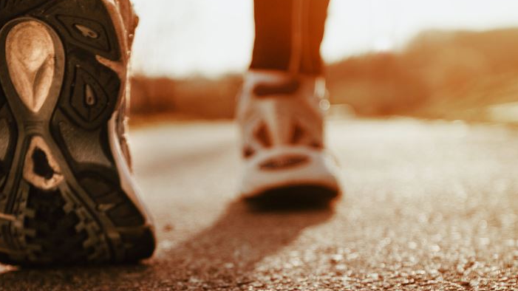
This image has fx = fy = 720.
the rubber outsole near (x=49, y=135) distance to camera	40.4 centimeters.
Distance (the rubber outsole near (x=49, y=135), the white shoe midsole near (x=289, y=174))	24.4 centimeters.
